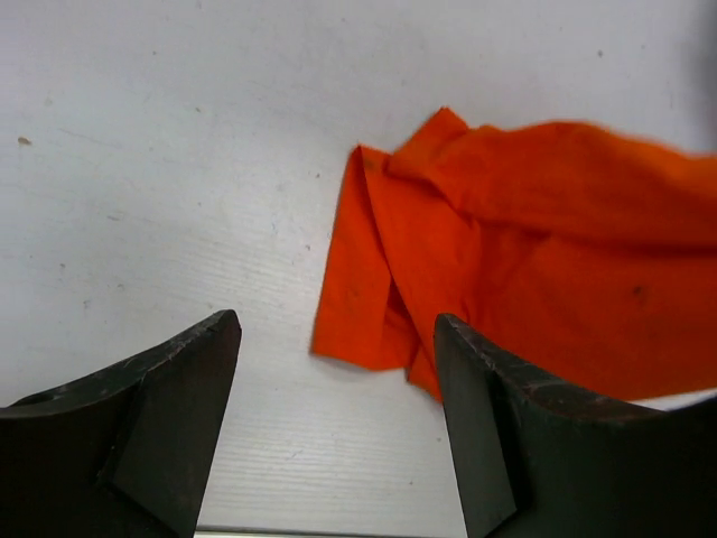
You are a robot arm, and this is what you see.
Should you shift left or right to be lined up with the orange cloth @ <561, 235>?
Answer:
right
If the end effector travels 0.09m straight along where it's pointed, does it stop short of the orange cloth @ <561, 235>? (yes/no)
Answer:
yes
